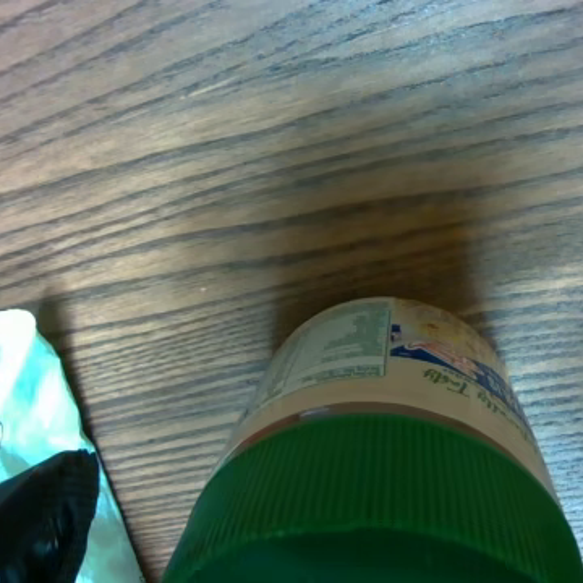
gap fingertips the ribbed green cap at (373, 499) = 2.8 cm.
